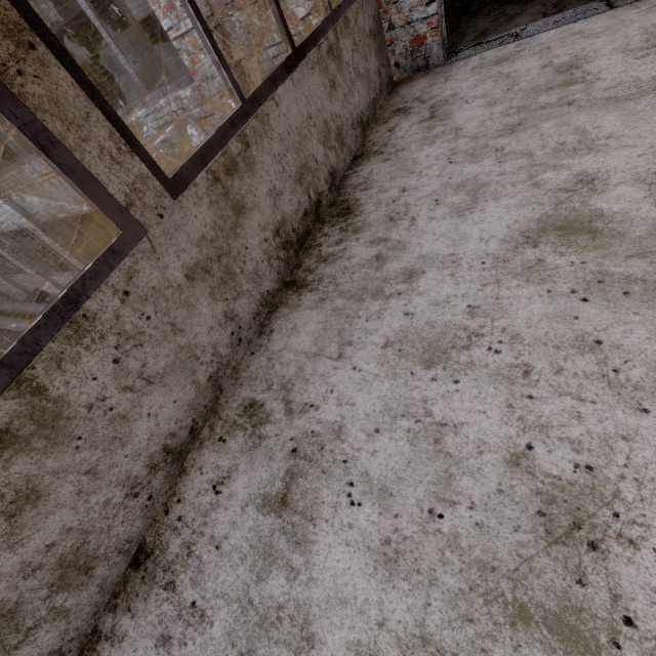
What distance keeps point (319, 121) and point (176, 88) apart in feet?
11.9

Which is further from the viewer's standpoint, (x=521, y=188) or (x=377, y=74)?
(x=377, y=74)

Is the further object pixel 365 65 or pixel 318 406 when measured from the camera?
pixel 365 65

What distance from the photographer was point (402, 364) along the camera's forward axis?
4.81 ft

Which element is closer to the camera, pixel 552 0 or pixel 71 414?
pixel 71 414

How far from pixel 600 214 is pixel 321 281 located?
142cm

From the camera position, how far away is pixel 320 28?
238cm

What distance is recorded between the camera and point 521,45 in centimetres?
290

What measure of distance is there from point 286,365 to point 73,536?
3.48 feet

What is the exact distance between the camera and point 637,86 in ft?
6.47

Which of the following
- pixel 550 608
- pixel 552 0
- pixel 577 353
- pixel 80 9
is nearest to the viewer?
pixel 550 608

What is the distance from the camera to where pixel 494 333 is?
4.54 feet

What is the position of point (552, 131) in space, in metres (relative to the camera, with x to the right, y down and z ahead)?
(1.39, -1.21, 2.02)

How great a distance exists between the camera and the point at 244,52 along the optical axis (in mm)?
3871

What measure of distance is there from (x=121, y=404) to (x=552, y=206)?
7.28ft

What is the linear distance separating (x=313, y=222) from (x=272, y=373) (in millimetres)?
1244

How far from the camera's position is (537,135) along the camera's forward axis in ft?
6.75

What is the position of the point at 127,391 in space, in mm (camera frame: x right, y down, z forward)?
(-828, 260, 1354)

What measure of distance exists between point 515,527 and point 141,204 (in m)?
1.77

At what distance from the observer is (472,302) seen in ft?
4.97

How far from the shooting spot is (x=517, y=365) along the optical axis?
1.27 meters

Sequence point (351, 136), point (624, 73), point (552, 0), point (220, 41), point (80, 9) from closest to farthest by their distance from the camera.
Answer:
point (624, 73), point (351, 136), point (552, 0), point (220, 41), point (80, 9)

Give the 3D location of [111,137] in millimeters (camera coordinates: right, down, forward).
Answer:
(-820, -719, 1240)
